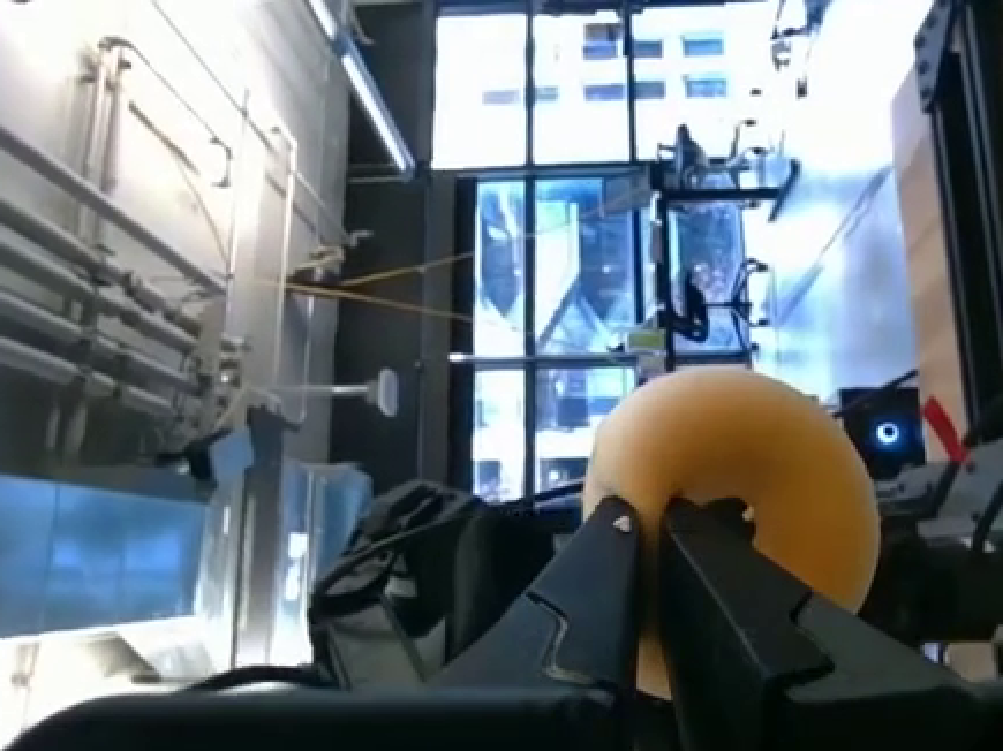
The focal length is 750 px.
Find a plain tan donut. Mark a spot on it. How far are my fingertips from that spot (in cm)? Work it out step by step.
Where the fingertips would meet: at (662, 537), depth ≈ 10.9 cm
Plain tan donut: at (718, 434), depth ≈ 11.1 cm
Ahead = object depth - fingertip depth = 11.1 - 10.9 = 0.2 cm
Right of the fingertips ≈ 0.8 cm
Down from the fingertips ≈ -1.5 cm
Total distance = √(ahead² + right² + down²) = √(0.2² + 0.8² + (-1.5)²) = 1.7 cm
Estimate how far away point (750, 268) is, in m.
4.118
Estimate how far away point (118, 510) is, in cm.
229.6
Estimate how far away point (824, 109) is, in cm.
333.8
